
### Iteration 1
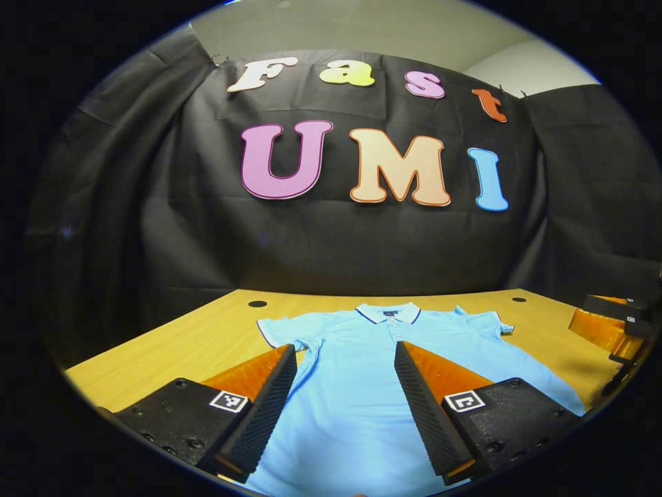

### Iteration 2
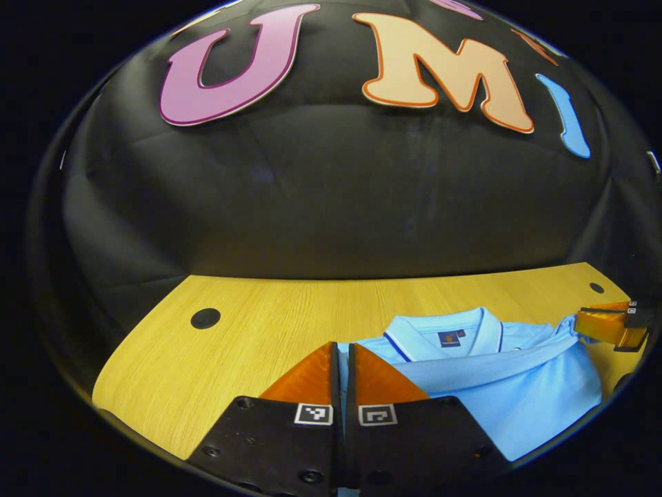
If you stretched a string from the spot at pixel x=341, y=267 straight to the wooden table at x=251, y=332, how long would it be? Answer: about 0.177 metres
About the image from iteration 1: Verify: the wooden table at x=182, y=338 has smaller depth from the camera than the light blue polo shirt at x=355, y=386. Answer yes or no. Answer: no
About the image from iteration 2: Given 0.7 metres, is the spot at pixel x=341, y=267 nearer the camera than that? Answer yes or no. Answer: yes
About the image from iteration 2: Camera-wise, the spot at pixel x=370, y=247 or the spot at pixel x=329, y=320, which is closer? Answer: the spot at pixel x=329, y=320
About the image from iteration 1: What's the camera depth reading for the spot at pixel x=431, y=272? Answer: about 0.645 metres
